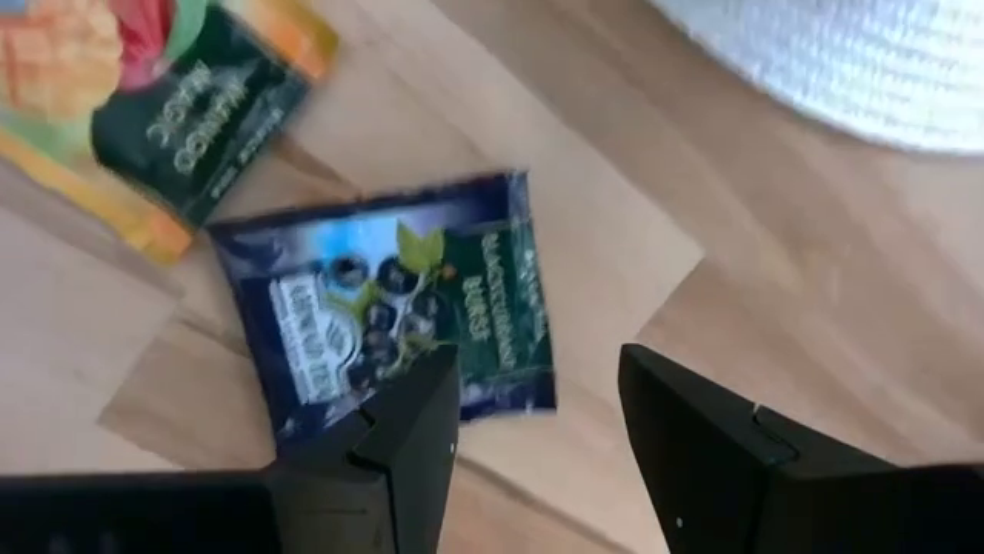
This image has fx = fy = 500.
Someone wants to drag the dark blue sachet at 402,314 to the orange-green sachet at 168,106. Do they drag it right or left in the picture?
left
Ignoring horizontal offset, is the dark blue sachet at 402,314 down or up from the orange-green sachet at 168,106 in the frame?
down
